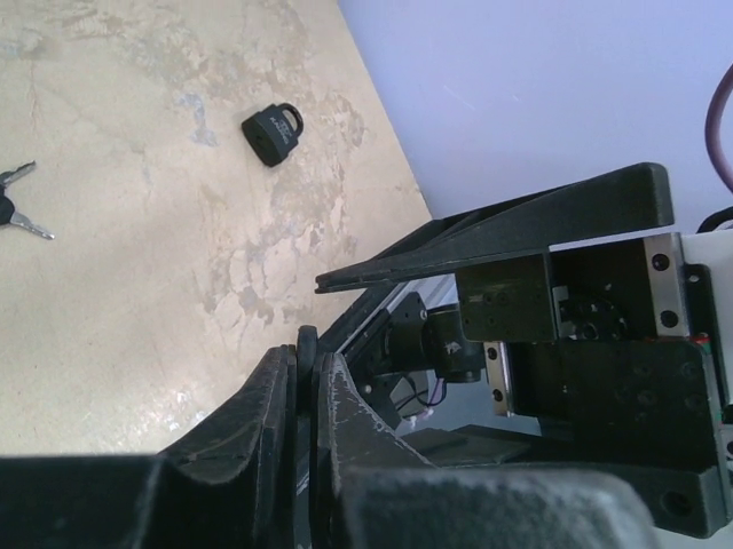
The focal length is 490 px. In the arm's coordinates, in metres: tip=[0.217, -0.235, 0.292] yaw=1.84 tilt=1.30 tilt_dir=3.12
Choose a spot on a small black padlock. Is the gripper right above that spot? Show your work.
Small black padlock: pixel (274, 132)
Going straight down, the gripper lands at: (21, 408)
Error right in the image ~ 0.177 m
Error up in the image ~ 0.295 m
Image right, in the arm's axes = (cos(yaw), sin(yaw)) = (cos(1.84), sin(1.84)) = (-0.266, 0.964)
Image up, in the arm's axes = (-sin(yaw), cos(yaw)) = (-0.964, -0.266)
Move = error right * image right + error up * image up = 0.177 * (-0.266, 0.964) + 0.295 * (-0.964, -0.266) = (-0.331, 0.092) m
New position = tip + move = (0.217, -0.235) + (-0.331, 0.092) = (-0.114, -0.143) m
Length of the move = sqrt((-0.331)**2 + 0.092**2) = 0.344 m
Lined up (within 0.02 m)? 0.344 >= 0.02, so no
